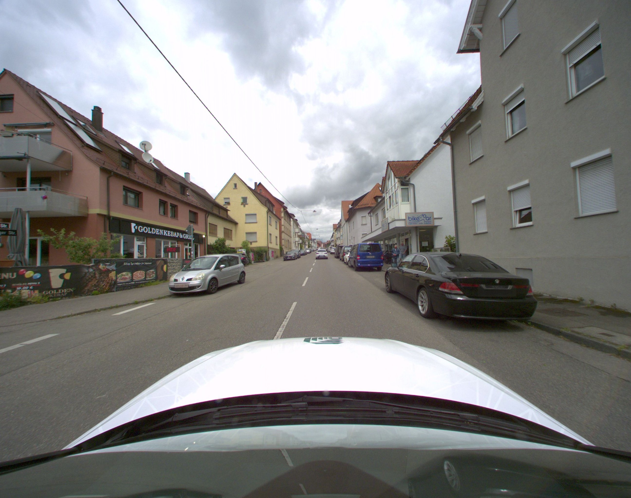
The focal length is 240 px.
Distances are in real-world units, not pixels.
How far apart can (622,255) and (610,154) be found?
2.20 m

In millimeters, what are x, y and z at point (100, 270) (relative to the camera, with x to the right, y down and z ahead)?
(-8947, 920, 9608)

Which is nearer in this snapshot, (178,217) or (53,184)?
(53,184)

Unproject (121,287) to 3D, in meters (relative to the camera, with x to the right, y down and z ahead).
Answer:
(-8.71, 1.72, 10.35)

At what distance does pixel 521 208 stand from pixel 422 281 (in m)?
5.53

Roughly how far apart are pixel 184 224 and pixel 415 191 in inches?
824

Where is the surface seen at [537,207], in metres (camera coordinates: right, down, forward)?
(6.42, -1.18, 6.97)

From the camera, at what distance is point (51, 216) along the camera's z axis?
1332cm

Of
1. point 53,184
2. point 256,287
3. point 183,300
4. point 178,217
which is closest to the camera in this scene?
point 183,300

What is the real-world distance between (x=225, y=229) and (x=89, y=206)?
18972 mm

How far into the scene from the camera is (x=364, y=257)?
15.8m

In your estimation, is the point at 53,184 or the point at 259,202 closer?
the point at 53,184

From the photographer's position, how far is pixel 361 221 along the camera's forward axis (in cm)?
4054

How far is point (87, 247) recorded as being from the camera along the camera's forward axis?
30.5 ft

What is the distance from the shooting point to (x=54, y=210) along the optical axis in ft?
40.3

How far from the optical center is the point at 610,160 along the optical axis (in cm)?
520

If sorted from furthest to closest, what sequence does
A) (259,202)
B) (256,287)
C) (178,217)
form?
(259,202), (178,217), (256,287)

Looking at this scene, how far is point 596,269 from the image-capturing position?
18.1ft

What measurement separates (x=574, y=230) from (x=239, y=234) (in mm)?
36084

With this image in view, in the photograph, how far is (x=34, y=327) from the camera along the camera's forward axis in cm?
573

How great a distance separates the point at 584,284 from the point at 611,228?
4.70 feet

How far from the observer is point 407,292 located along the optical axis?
6.72 m
